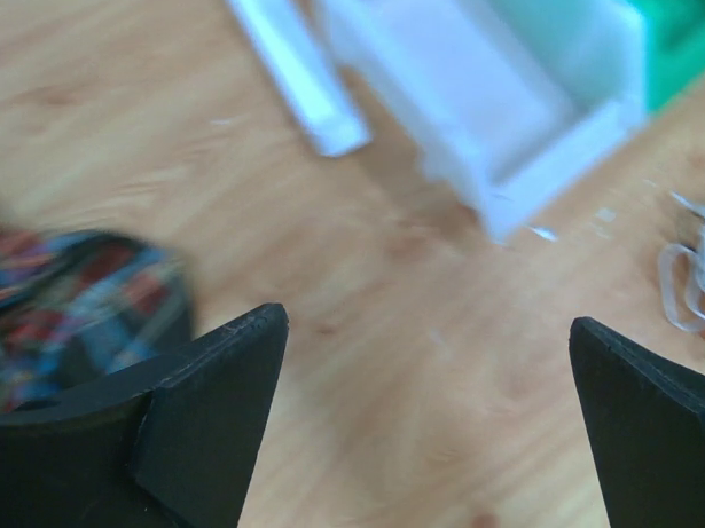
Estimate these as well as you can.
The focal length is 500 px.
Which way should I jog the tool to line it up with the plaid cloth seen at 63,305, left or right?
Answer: Left
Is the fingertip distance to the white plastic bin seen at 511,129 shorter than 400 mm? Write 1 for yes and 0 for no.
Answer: 1
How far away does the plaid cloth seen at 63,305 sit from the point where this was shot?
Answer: 243 mm
